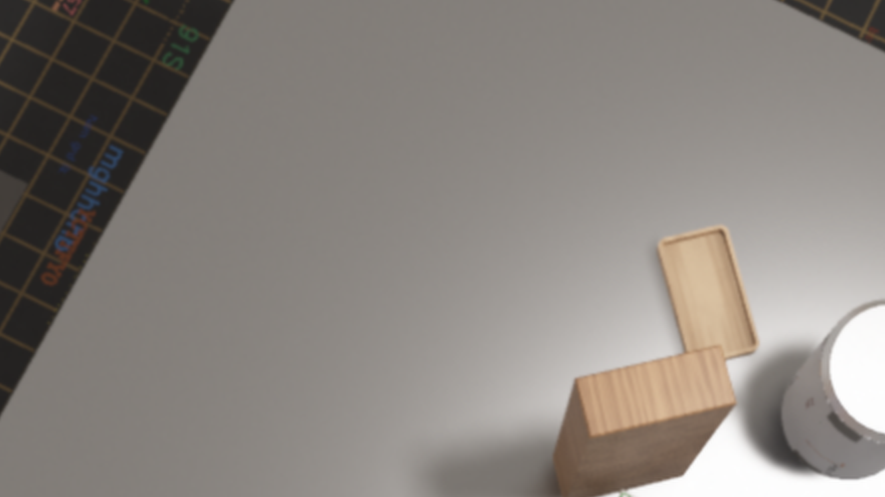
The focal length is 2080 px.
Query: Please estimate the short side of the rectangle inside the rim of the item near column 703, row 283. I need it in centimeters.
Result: 3.3
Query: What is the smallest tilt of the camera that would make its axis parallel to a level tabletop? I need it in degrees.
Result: 75
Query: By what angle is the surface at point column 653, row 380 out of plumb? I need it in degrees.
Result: 90
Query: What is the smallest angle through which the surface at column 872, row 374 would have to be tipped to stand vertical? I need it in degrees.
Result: 90
